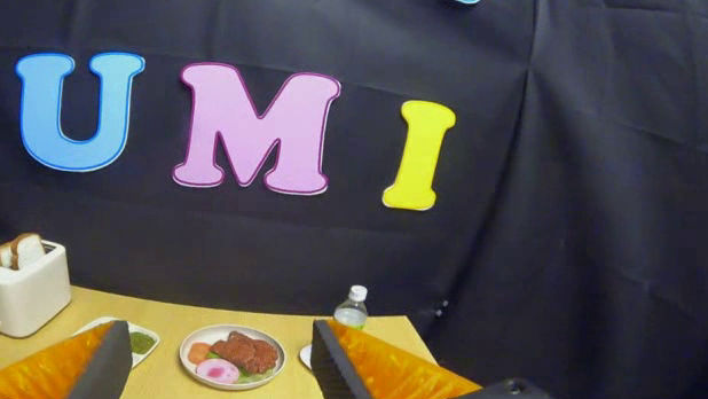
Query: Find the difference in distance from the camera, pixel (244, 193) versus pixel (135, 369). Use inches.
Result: The difference in camera distance, pixel (244, 193) minus pixel (135, 369), is 11.4 in.
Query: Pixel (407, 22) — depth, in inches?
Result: Pixel (407, 22) sits 32.8 in from the camera.
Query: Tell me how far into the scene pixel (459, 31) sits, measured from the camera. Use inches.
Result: Pixel (459, 31) appears at a camera distance of 34.7 in.
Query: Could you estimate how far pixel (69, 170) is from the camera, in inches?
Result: From where the picture was taken, pixel (69, 170) is about 26.8 in away.
